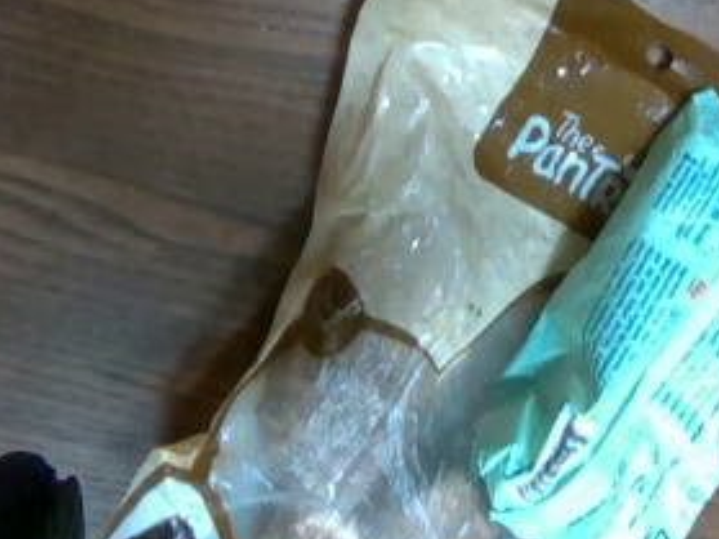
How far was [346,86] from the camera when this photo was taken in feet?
0.707

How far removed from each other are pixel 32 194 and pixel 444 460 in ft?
0.424

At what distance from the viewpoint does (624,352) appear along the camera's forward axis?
20.5cm

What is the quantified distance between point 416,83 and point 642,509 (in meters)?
0.125

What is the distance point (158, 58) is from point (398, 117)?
0.065 metres

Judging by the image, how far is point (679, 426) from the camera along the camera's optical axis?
214 millimetres

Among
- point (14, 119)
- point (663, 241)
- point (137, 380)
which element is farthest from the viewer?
point (137, 380)

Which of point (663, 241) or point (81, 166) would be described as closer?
point (663, 241)

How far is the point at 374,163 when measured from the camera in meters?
0.208

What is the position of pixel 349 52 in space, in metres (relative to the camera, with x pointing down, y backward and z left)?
(-0.056, -0.213, 0.002)

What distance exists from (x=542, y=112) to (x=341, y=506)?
116 mm

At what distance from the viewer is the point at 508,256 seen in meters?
0.217

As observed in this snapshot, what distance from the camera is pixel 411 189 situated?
0.208 m

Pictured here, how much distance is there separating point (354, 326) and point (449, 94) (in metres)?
0.062

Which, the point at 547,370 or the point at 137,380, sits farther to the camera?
the point at 137,380

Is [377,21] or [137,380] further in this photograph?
[137,380]

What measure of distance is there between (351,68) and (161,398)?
4.35 inches

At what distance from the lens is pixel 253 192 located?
23.2 cm

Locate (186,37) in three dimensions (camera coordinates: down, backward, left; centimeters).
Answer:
(-6.0, -21.8, 4.4)

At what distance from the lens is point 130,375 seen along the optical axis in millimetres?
250

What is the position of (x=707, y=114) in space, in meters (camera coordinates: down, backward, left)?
(-0.041, -0.210, -0.092)

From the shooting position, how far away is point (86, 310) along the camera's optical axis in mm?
243

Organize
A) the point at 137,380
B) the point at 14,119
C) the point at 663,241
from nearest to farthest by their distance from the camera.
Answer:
the point at 663,241 < the point at 14,119 < the point at 137,380
